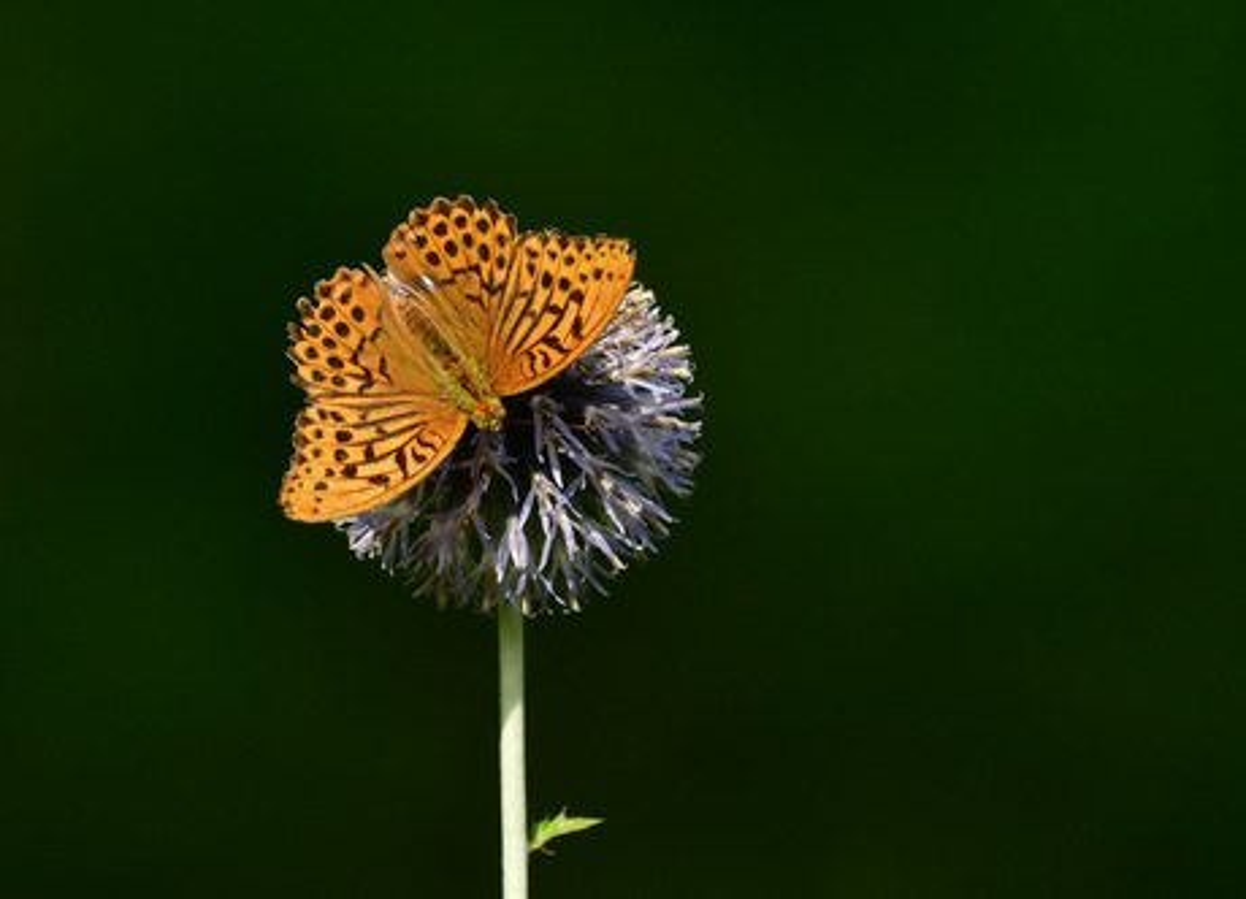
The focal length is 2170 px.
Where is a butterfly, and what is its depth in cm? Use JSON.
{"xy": [434, 347], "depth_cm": 29.6}
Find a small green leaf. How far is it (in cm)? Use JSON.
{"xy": [556, 829], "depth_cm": 28.8}
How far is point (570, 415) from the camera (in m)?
0.31
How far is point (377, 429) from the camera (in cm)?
28.9
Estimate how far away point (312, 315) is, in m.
0.29
